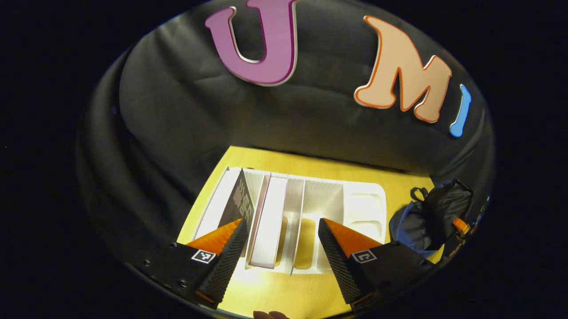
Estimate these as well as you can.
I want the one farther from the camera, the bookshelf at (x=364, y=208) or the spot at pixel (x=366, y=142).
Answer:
spot at pixel (x=366, y=142)
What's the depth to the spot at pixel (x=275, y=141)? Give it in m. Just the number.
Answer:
0.504
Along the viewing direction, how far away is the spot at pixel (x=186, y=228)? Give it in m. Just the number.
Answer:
0.323
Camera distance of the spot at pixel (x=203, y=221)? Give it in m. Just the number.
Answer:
0.151
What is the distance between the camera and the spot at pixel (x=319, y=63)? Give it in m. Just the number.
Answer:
0.229
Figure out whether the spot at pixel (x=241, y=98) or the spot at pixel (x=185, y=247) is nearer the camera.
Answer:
spot at pixel (x=185, y=247)
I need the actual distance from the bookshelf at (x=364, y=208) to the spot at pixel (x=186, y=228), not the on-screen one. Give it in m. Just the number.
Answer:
0.487
